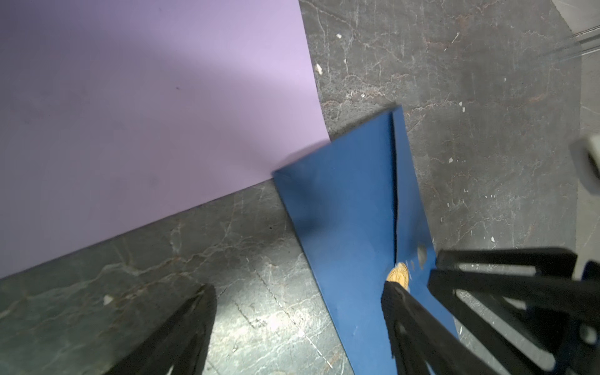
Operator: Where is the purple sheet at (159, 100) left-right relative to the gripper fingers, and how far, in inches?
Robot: Left by 2.3 inches
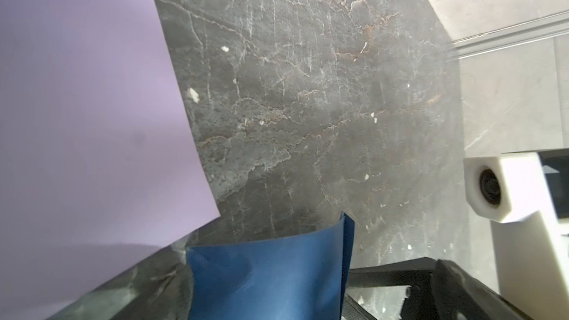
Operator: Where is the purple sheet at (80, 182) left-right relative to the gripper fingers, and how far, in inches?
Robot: Left by 2.8 inches
